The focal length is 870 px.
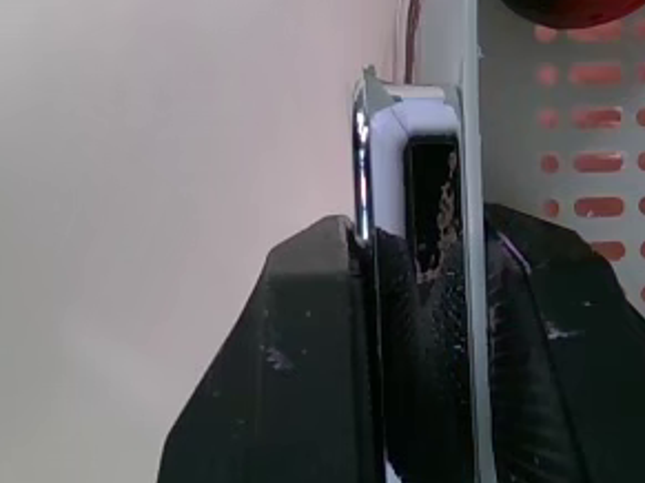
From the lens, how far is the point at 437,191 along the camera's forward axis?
82 millimetres

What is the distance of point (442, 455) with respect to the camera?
0.257 ft

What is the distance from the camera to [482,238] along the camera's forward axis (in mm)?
81

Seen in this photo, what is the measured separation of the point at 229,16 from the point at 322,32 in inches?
0.87

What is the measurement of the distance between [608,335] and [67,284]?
15.8 centimetres

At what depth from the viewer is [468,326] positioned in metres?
0.079

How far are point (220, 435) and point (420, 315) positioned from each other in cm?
2.3

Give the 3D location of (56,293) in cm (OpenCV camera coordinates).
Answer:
(-6.2, 1.2, 20.4)

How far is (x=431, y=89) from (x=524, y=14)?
0.056 metres

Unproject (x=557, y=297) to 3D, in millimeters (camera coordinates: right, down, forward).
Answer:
(19, 5, 72)

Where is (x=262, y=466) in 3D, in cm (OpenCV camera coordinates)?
(-0.4, 1.5, 6.2)

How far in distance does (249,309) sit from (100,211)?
13.7cm

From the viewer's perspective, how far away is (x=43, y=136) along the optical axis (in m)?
0.201

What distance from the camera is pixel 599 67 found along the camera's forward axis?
0.468 feet

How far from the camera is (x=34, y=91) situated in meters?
0.200

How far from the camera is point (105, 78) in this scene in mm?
201

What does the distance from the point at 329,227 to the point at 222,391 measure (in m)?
0.025

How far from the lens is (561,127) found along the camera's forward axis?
0.466 ft
